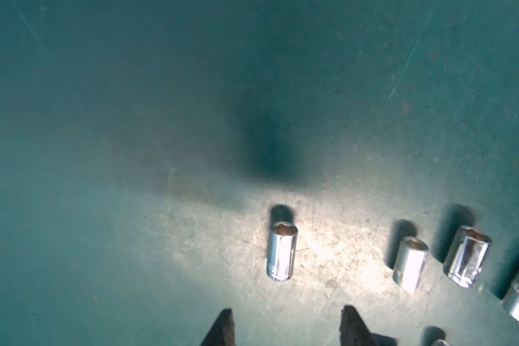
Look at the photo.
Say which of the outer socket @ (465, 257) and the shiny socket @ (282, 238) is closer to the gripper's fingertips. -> the shiny socket
